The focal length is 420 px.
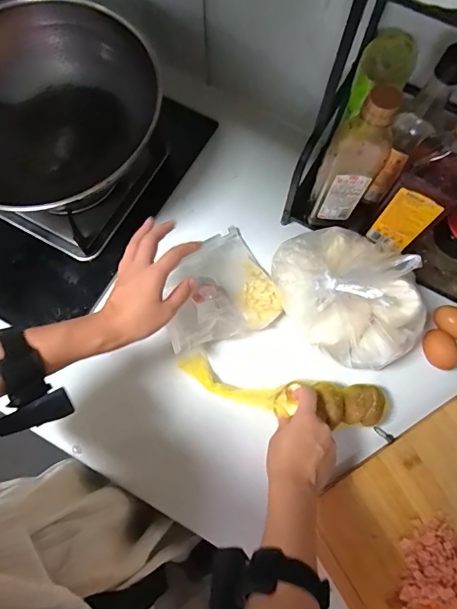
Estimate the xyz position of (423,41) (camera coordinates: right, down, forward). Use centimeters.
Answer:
(22.0, -29.7, 47.2)

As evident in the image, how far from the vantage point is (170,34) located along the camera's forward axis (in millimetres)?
650

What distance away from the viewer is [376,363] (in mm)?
530

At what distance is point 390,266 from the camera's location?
0.489 metres

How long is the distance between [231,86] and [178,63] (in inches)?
3.95

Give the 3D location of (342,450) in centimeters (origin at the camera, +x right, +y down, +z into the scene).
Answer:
(15.1, 19.5, 55.6)

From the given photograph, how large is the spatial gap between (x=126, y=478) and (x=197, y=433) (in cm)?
11.2

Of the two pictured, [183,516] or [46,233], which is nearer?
[183,516]

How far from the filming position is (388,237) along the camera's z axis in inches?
21.94

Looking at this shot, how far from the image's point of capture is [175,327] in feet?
1.699

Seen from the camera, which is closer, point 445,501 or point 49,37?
point 445,501

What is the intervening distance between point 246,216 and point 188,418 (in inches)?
12.74

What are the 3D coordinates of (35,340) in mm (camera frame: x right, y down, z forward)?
(-184, 34, 396)

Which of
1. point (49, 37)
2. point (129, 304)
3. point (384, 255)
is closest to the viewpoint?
point (129, 304)

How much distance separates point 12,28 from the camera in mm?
572

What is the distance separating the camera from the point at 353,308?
530mm

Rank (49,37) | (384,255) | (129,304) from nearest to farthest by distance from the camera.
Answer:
1. (129,304)
2. (384,255)
3. (49,37)

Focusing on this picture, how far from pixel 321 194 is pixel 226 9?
1.122 feet

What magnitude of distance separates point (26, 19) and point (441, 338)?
716mm

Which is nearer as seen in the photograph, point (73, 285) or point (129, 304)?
point (129, 304)

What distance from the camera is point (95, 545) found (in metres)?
0.402

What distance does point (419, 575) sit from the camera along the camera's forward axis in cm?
49.0

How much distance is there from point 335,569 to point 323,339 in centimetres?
28.0
